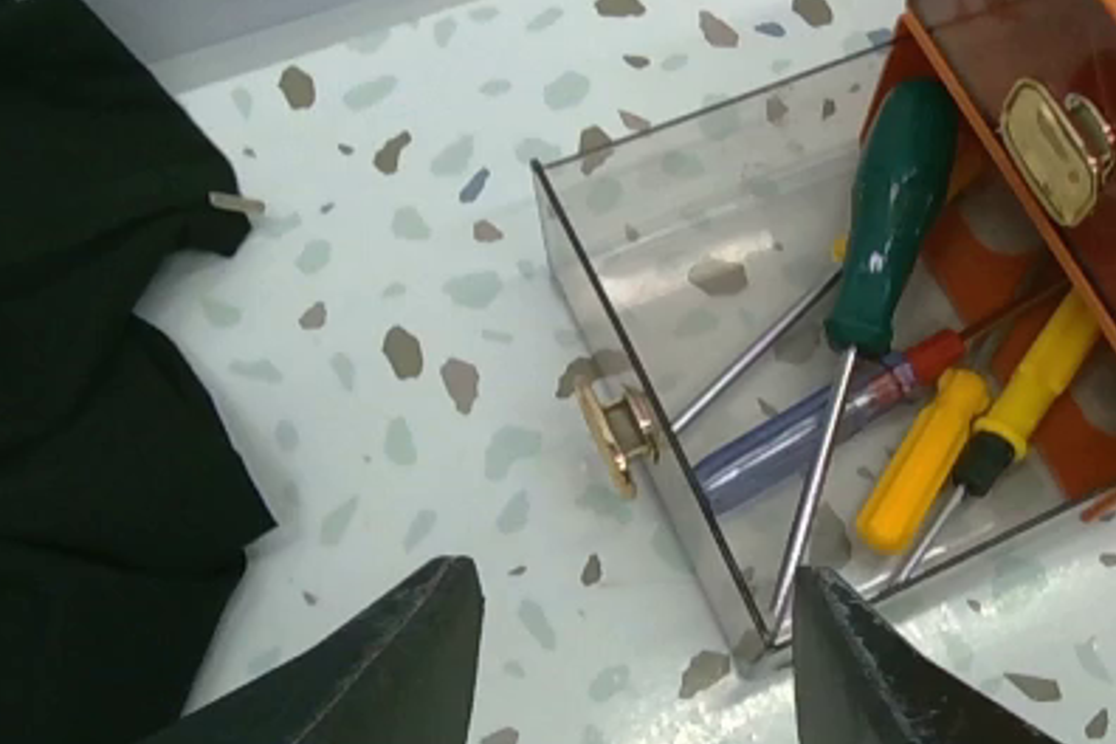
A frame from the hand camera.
(1) Is the brass latch at x=1061, y=142 wider than 2 inches in width?
Solution: No
(2) The location of the yellow handle at x=906, y=494: how do I move the long green screwdriver at x=911, y=150 there, using the camera's left/right, up/down and forward/back? In inches, please.
Solution: left by 0.2, down by 4.3, back by 0.6
(3) With respect to the image's vertical axis, is the yellow handle at x=906, y=494 displaced down or up from the brass latch at x=1061, y=142?
Solution: down
